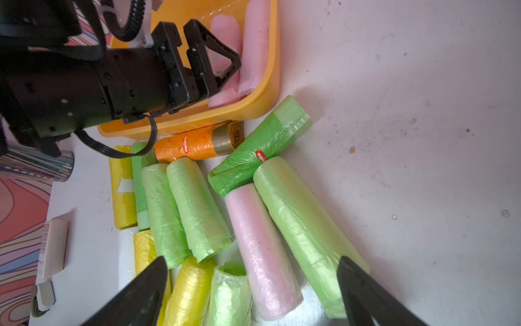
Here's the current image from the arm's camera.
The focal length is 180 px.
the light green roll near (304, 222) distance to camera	18.7 cm
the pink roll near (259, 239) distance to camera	20.3 cm
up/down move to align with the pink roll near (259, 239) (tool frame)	7.4 cm down
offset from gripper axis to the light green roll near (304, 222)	5.3 cm right; 4.7 cm down
